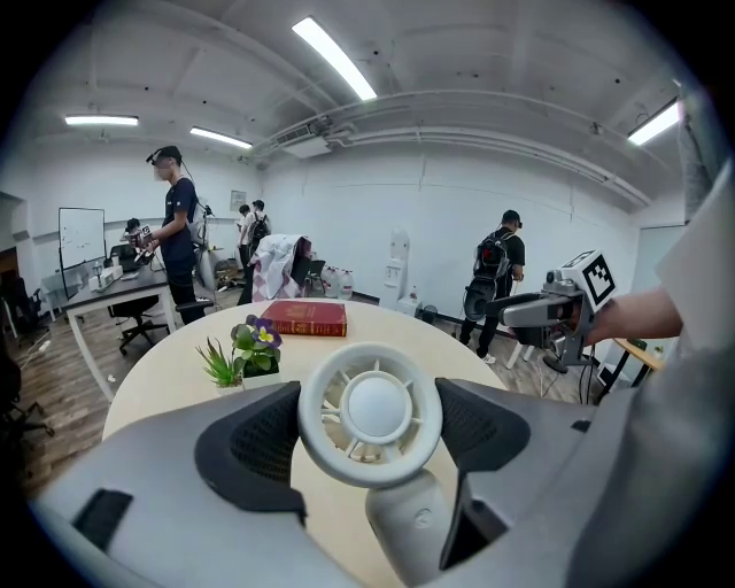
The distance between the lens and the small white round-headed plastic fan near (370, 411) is 2.7 in.
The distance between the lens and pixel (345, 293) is 125.6 in.
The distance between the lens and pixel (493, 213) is 83.1 in.
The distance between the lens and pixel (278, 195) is 149.3 in.
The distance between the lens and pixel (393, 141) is 97.3 in.
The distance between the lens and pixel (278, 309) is 22.1 in.
